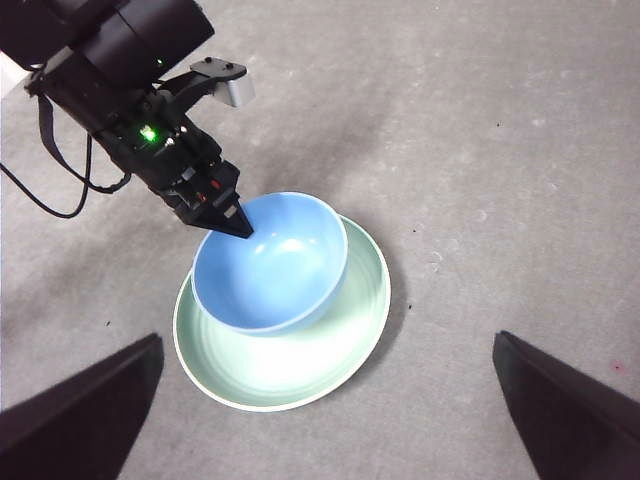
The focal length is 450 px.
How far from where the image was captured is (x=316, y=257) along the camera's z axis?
16.27 inches

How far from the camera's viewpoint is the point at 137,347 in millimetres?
111

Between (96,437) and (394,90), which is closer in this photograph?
(96,437)

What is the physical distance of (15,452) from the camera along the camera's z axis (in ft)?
0.237

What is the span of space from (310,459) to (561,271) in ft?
0.846

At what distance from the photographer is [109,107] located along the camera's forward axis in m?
0.289

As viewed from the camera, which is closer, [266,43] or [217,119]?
[217,119]

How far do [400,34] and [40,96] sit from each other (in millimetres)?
479

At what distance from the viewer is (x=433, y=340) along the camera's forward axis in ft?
1.235

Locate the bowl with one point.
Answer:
(275, 264)

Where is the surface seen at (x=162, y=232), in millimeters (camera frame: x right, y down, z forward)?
(-187, -7, 510)

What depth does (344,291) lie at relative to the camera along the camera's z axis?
419 millimetres

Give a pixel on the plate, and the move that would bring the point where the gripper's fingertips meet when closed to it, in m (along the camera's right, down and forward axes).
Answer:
[350, 341], offset (0.019, 0.060, 0.268)

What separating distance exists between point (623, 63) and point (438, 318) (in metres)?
0.381

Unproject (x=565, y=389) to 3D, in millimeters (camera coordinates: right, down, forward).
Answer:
(47, 30, 90)

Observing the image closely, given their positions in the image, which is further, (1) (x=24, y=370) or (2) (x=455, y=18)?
(2) (x=455, y=18)

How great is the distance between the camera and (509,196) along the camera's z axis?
0.442 m

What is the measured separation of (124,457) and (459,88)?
1.766 feet

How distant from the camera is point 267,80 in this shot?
2.096 feet
